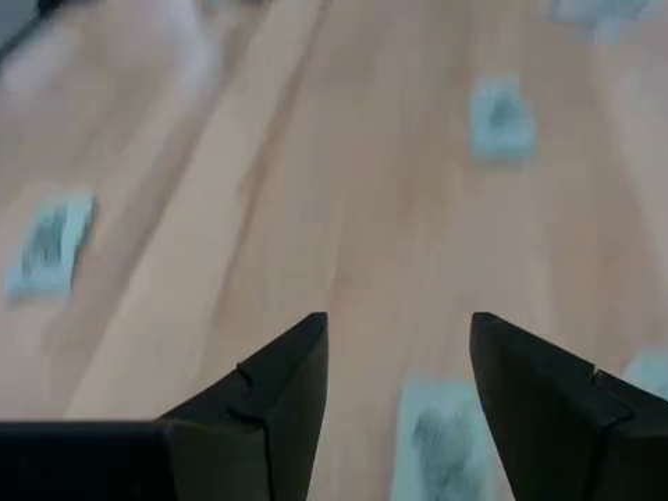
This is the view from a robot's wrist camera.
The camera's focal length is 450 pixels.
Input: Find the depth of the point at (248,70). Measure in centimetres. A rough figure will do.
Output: 31 centimetres
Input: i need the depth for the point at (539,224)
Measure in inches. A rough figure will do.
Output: 8 inches
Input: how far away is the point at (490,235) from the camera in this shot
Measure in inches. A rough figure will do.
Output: 8 inches
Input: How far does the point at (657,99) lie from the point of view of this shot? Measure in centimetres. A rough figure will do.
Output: 26 centimetres
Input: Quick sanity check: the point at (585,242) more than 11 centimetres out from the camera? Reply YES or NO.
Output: YES
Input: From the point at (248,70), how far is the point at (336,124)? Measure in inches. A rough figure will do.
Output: 3 inches
